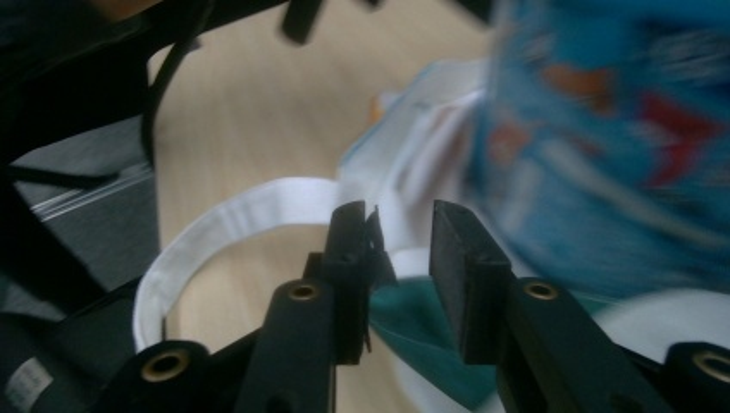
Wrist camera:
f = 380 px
Locate the white strap and estimate the distance from the camera (millimeters).

<241, 210>, 244 millimetres

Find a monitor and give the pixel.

Monitor not visible

Where in the image can you see the blurred snack bag?

<601, 147>

